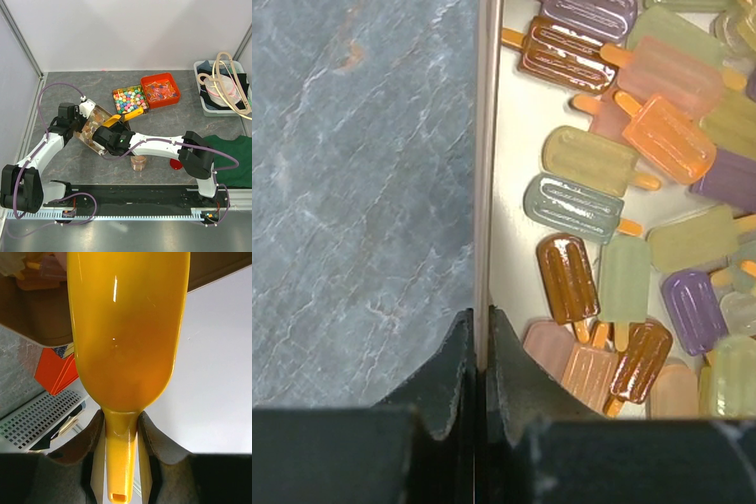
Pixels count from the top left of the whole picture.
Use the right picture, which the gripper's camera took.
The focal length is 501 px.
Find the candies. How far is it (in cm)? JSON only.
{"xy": [673, 142], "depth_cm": 14.3}
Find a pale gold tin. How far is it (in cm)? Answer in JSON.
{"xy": [514, 206], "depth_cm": 15.2}
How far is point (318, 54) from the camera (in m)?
0.27
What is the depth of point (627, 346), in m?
0.16
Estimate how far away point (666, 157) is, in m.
0.14
